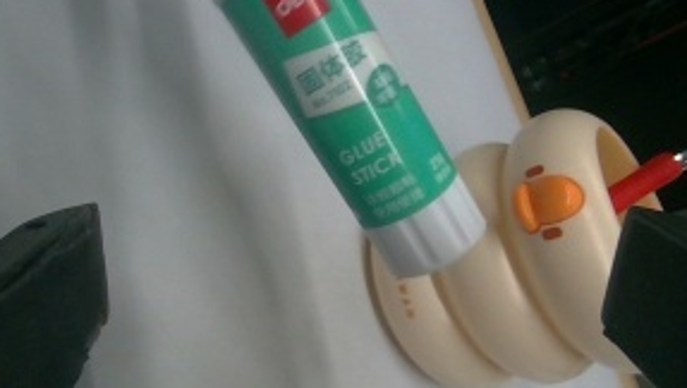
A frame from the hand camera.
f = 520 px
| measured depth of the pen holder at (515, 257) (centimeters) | 18.5 |
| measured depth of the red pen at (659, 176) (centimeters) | 22.5 |
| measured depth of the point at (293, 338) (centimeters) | 18.6 |
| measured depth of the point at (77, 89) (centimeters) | 15.6 |
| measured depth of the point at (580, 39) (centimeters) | 189.0 |
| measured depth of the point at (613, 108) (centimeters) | 179.5 |
